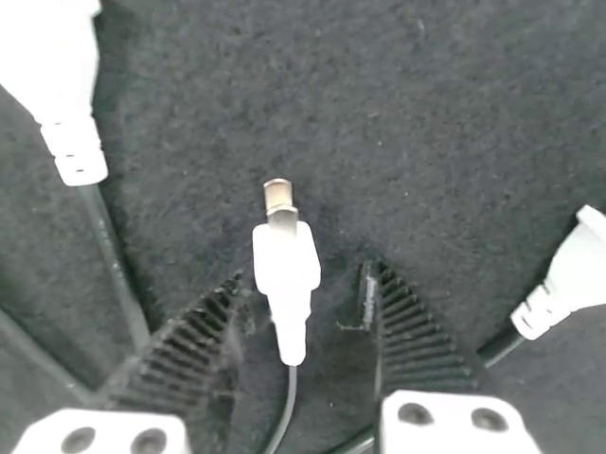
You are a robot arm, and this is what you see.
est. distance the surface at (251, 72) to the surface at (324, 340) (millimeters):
79
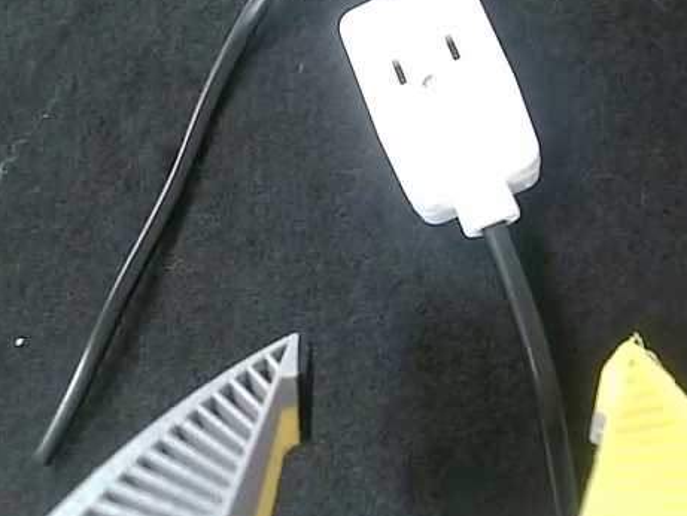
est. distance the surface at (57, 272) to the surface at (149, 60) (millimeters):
65
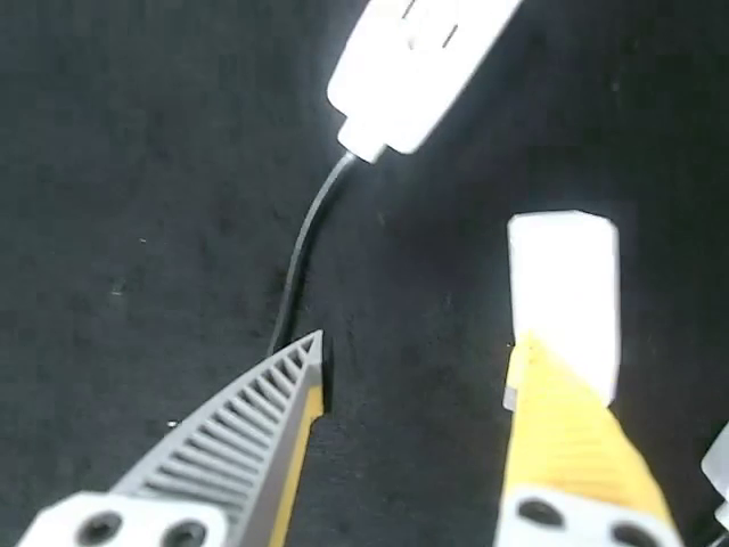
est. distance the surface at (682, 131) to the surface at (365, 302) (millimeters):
103
